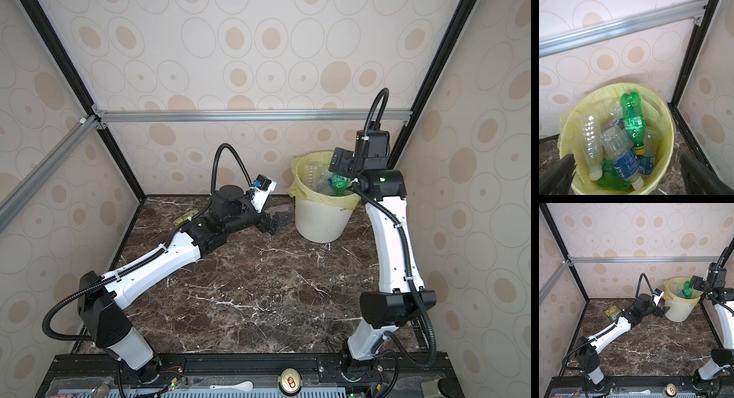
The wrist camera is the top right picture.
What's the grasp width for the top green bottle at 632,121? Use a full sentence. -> A gripper closing on the top green bottle at 632,121 needs an opening of about 2.2 inches.
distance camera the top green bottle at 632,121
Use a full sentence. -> In camera coordinates, the top green bottle at 632,121 has a depth of 11.5 inches.
